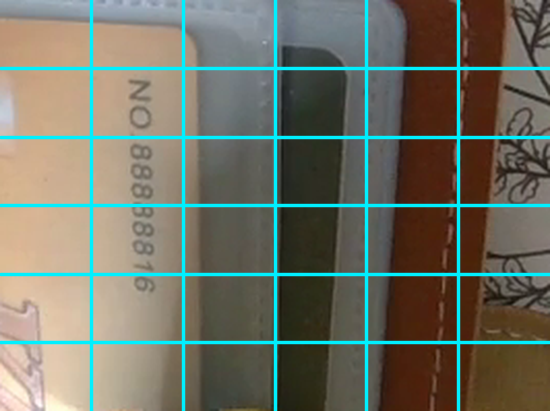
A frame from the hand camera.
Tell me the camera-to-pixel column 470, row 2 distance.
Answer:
0.084 metres or so.
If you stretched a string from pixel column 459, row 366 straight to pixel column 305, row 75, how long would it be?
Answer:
roughly 0.037 metres
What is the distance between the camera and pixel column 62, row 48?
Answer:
0.086 metres from the camera.
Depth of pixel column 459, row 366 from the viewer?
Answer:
Maybe 0.094 metres.
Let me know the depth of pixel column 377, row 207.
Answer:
It's roughly 0.086 metres from the lens.
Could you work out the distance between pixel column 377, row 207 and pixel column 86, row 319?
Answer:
They're about 0.037 metres apart.
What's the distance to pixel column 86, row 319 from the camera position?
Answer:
Roughly 0.096 metres.
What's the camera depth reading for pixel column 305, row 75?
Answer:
0.081 metres, roughly.
